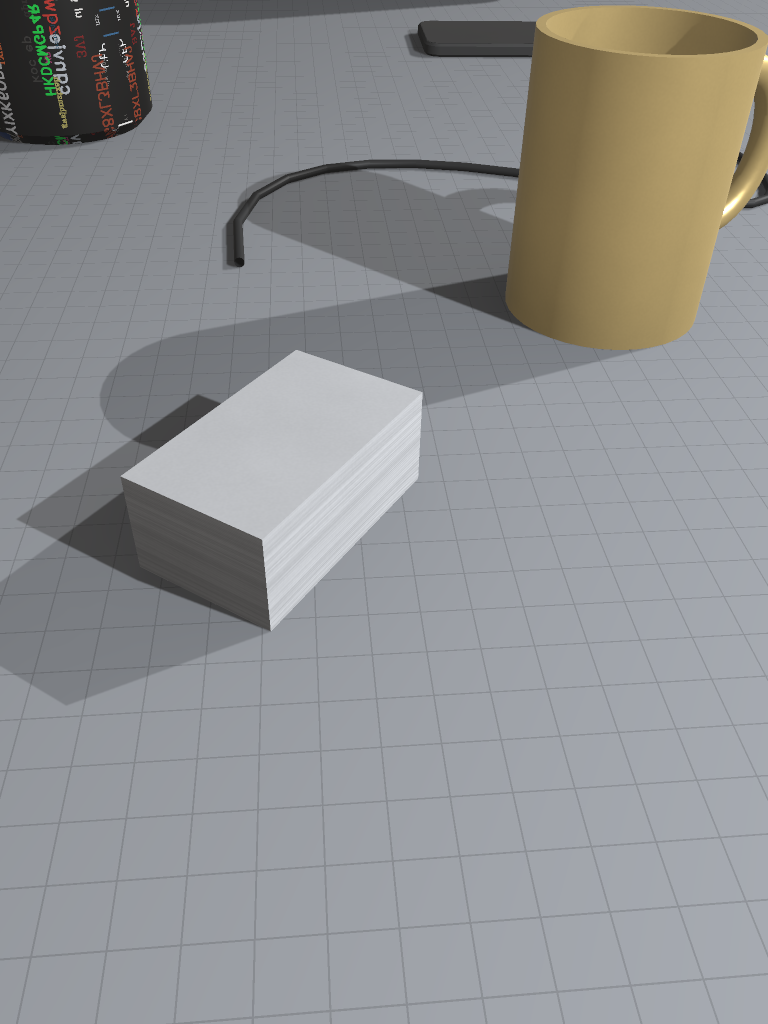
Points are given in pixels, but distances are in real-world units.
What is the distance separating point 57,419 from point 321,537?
0.344 feet

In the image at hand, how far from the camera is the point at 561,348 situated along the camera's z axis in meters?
0.300

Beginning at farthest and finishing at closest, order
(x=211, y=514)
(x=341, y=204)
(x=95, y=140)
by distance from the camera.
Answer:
1. (x=95, y=140)
2. (x=341, y=204)
3. (x=211, y=514)

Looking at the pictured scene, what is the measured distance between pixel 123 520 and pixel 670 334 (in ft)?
0.621

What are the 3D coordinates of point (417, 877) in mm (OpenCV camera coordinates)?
(6, 64, 157)

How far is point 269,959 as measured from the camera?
0.145m

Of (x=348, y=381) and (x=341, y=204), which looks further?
(x=341, y=204)

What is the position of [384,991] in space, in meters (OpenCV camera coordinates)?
(0.000, 0.076, 0.142)

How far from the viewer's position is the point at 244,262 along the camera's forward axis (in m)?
0.343

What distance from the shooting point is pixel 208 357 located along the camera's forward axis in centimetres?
29.1

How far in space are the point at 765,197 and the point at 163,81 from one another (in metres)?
0.354

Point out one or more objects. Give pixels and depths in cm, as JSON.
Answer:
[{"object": "mug", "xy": [632, 169], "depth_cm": 26.2}]

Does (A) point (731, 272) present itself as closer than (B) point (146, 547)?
No

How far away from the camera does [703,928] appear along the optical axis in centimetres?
15.1

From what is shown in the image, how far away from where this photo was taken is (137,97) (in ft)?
1.496

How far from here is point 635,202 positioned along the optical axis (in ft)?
0.878

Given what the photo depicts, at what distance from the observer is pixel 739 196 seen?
0.325 metres

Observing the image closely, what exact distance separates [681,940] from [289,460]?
122mm
